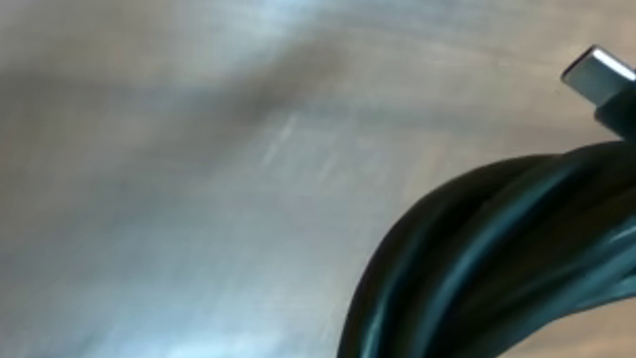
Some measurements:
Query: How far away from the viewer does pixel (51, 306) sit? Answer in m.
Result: 0.238 meters
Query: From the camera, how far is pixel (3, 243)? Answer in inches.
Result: 9.0 inches
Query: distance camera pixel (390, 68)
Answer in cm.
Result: 23.5 centimeters
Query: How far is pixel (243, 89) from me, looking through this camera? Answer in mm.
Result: 229 millimeters
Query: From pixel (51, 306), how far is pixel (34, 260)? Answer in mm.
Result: 17 millimeters
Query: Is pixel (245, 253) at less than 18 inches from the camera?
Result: Yes
